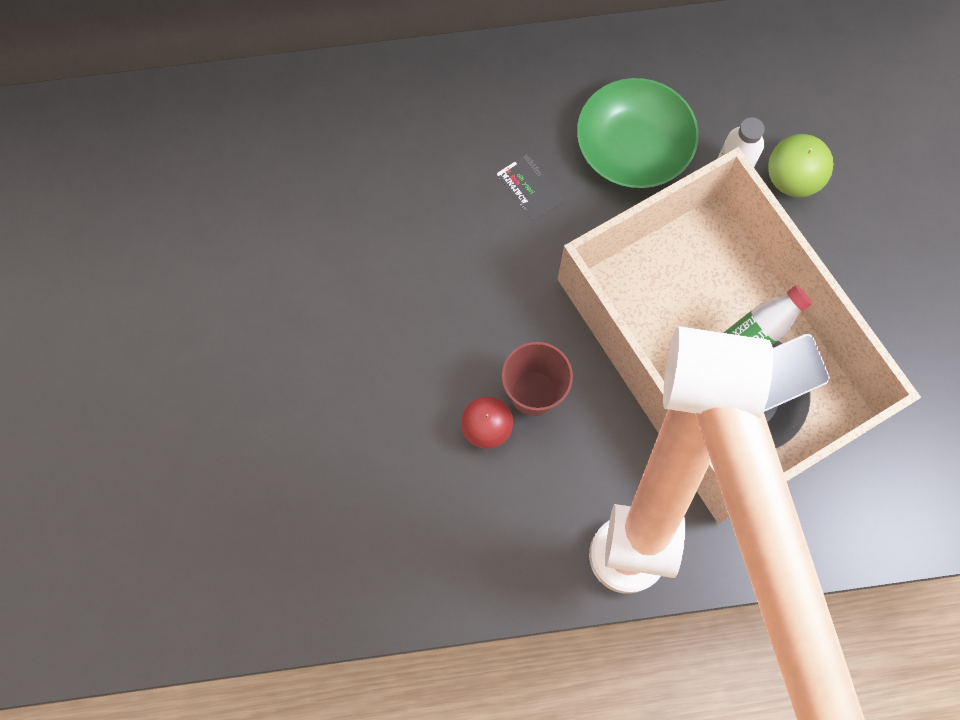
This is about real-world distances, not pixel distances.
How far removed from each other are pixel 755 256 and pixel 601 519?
413 mm

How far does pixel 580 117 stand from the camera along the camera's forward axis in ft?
4.96

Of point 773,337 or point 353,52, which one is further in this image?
point 353,52

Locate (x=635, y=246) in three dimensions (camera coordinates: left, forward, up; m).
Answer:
(-0.209, 1.496, 0.152)

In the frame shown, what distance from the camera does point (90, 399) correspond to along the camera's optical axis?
144.0 centimetres

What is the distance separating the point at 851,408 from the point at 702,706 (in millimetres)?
922

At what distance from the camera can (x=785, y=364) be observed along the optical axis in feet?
4.62

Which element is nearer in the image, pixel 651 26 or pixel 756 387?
pixel 756 387

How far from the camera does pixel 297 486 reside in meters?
1.41

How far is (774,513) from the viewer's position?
0.91 metres

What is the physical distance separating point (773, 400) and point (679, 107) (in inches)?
16.80

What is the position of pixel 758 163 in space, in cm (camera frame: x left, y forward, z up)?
(-38.3, 153.4, 27.0)

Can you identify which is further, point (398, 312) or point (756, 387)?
point (398, 312)

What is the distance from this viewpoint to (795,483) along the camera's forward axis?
55.56 inches

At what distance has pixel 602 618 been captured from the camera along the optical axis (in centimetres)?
136.5

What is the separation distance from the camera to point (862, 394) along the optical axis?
1433mm

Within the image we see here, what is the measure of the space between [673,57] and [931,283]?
0.47 meters
